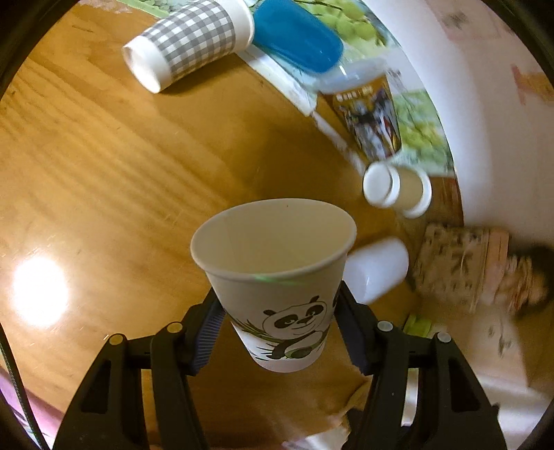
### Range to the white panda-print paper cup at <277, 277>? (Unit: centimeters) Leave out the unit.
6.6

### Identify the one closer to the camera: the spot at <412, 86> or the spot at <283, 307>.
spot at <283, 307>

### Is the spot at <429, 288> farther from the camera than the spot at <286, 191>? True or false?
True.

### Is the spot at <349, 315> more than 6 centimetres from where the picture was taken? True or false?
True.

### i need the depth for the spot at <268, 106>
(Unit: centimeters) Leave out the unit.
18.0

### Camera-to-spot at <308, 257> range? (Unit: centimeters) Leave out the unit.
7.5

